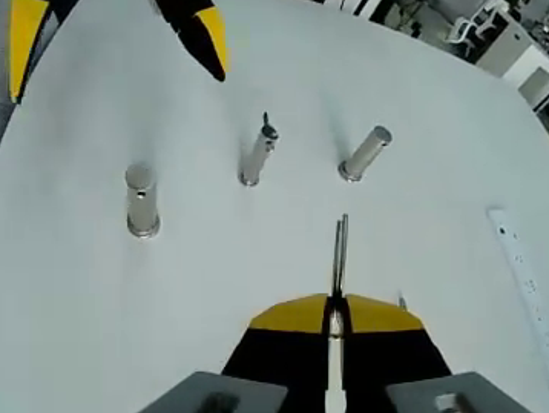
Q1. hey which is further back, the spot at pixel (262, 389) or the spot at pixel (532, 224)
A1. the spot at pixel (532, 224)

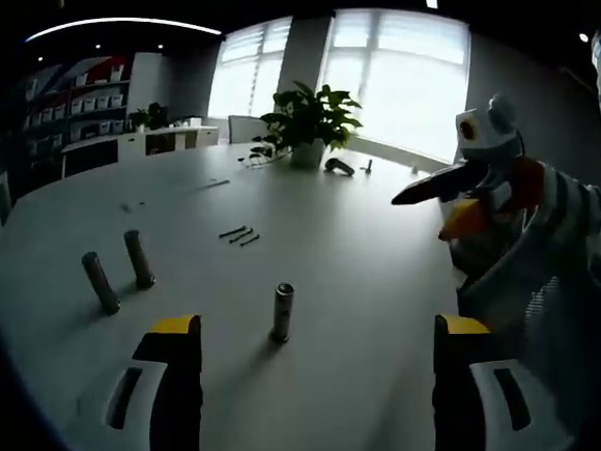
Q2. hey which is further back, the spot at pixel (302, 73) or the potted plant near (305, 124)
A2. the spot at pixel (302, 73)

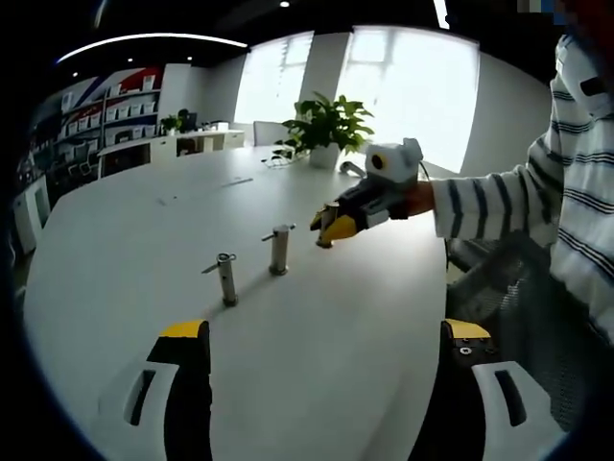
Q3. hey which is further back, the potted plant near (326, 124) or the spot at pixel (246, 76)
A3. the spot at pixel (246, 76)

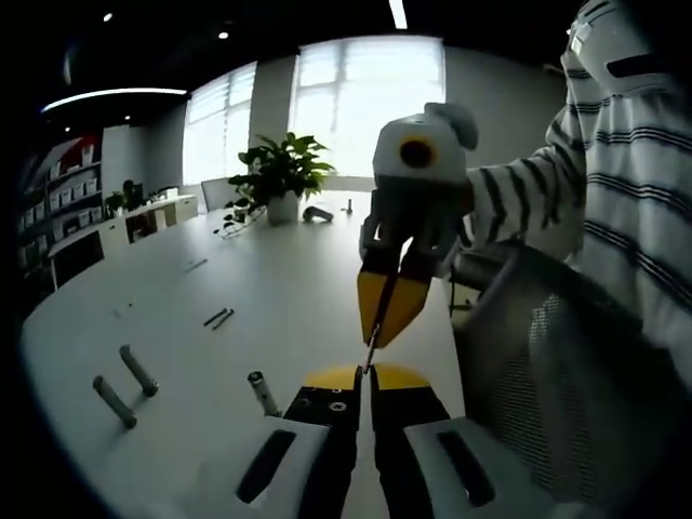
Q4. hey which is further back, the spot at pixel (173, 249) or the spot at pixel (319, 175)
A4. the spot at pixel (319, 175)

